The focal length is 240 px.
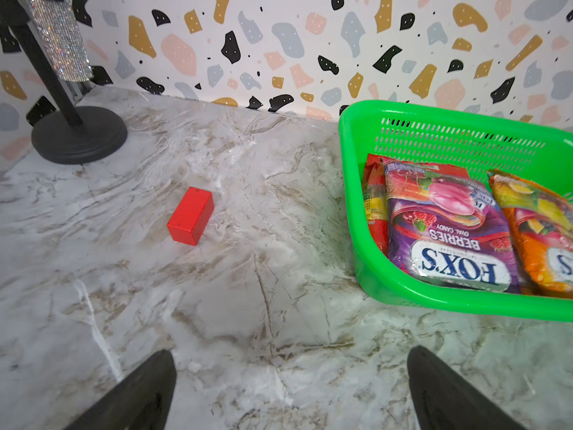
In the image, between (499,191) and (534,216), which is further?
(499,191)

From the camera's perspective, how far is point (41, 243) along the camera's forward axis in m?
0.260

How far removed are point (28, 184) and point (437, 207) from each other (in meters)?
0.469

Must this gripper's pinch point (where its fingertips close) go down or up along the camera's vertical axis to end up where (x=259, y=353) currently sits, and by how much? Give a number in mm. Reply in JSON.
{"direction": "down", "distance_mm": 66}

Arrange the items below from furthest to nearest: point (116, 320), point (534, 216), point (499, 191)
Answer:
1. point (499, 191)
2. point (534, 216)
3. point (116, 320)

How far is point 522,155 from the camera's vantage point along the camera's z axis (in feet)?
1.127

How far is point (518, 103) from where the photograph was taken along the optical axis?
1.485 feet

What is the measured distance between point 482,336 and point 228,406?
0.265 metres

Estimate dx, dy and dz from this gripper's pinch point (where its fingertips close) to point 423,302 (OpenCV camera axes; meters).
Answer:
(0.095, 0.005, 0.073)

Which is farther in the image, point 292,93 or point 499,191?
point 292,93

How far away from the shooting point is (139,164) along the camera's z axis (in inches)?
13.50

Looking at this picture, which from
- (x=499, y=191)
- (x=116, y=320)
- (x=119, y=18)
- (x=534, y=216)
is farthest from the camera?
(x=119, y=18)

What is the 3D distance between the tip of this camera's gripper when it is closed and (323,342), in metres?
0.155

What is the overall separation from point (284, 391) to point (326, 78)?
44.2 cm

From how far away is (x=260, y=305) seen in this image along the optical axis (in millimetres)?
245

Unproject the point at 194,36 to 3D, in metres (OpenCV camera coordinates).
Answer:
(-0.147, -0.267, 0.400)

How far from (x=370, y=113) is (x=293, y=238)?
178 mm

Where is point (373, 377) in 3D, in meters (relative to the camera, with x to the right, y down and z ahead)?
(0.081, 0.141, 0.217)

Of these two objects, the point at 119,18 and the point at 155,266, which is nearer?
the point at 155,266

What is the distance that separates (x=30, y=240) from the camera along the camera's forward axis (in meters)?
0.261

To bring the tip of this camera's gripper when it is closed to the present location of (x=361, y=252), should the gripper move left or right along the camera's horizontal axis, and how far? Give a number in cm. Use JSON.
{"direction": "right", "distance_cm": 5.7}

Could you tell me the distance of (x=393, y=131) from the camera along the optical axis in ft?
1.080

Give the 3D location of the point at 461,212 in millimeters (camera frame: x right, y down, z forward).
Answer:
(175, -2, 238)

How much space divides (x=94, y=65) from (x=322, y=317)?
535 mm

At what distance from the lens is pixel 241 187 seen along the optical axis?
338 millimetres

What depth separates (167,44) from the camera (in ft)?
1.340

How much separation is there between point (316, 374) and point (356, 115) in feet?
0.883
